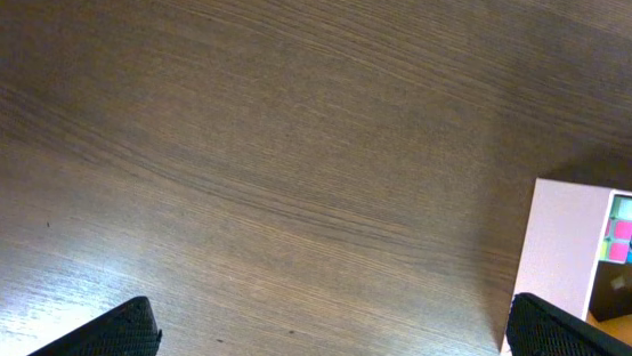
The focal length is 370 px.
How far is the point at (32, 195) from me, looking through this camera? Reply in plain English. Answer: 15.1 inches or so.
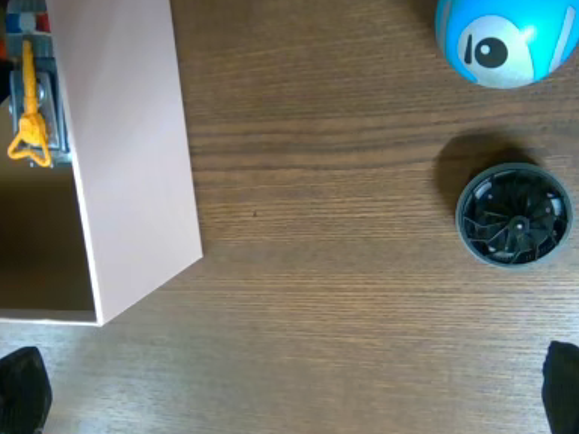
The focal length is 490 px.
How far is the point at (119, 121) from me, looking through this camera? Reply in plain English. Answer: 9.2 inches or so.
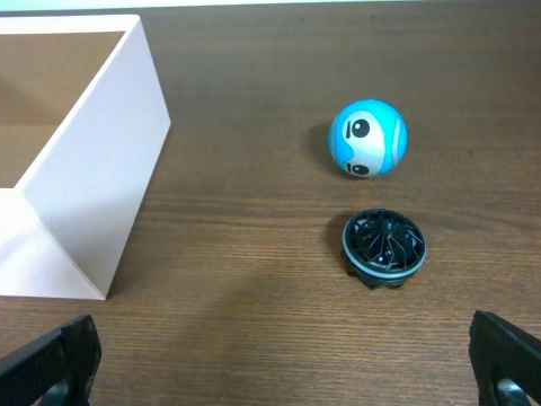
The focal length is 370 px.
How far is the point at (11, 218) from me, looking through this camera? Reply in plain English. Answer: 6.9 inches or so.
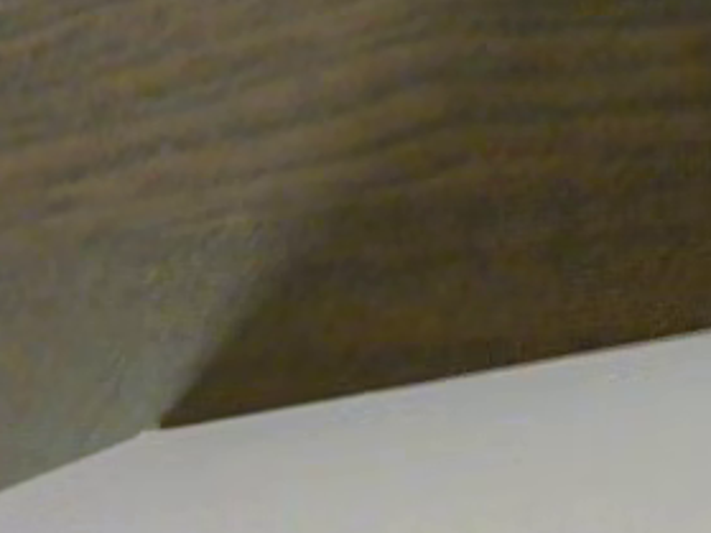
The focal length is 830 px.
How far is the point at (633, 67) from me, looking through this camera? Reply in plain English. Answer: 5.1 inches or so.
